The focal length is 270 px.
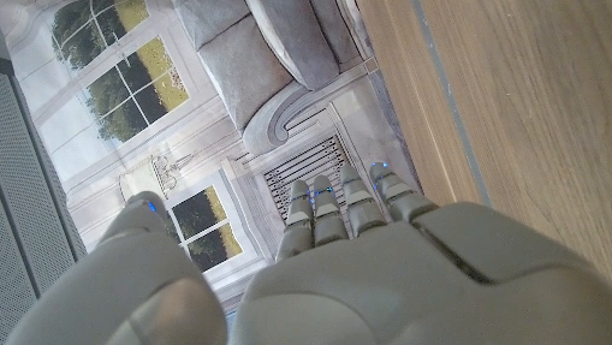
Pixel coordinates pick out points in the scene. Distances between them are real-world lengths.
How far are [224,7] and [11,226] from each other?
130.1 cm

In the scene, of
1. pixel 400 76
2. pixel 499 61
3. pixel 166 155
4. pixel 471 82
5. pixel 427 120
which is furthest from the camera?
pixel 166 155

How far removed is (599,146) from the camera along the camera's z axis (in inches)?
6.15

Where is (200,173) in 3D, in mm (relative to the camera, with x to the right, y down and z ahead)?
(-265, 3, 646)

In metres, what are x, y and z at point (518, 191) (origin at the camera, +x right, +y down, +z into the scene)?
(0.181, 0.015, 0.244)

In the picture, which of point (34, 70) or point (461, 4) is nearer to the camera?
point (461, 4)

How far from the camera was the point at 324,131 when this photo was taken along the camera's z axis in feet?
2.022

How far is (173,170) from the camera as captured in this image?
655 millimetres

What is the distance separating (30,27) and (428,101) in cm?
99.8

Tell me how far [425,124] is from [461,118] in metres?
0.121

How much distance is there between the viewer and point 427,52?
325mm

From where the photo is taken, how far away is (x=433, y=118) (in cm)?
38.1

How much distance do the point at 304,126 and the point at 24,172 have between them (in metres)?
1.440

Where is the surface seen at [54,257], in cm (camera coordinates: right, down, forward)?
(-116.5, 36.3, 115.5)

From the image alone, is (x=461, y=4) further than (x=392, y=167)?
No

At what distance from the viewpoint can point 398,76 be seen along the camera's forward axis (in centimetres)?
46.6

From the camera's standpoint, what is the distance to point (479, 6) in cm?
21.0

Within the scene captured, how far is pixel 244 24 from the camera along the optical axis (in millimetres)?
596

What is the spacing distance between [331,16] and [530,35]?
492 millimetres

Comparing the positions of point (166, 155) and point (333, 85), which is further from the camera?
point (166, 155)

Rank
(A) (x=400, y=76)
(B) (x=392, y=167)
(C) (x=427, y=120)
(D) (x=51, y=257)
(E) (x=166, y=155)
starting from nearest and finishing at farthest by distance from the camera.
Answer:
(C) (x=427, y=120) → (A) (x=400, y=76) → (B) (x=392, y=167) → (E) (x=166, y=155) → (D) (x=51, y=257)

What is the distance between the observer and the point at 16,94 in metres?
1.254

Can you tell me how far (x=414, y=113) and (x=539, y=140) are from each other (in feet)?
0.882
